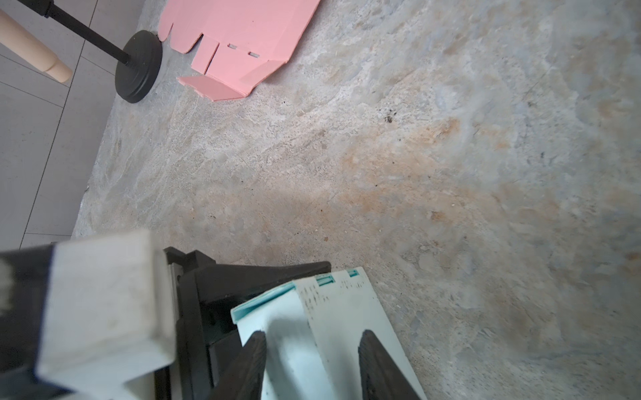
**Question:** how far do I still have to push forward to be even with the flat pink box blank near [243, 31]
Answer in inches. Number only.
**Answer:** 11.4

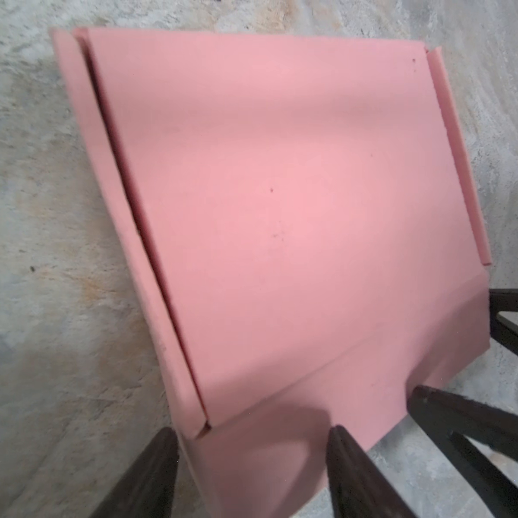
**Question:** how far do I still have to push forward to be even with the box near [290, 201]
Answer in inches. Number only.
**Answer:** 1.5

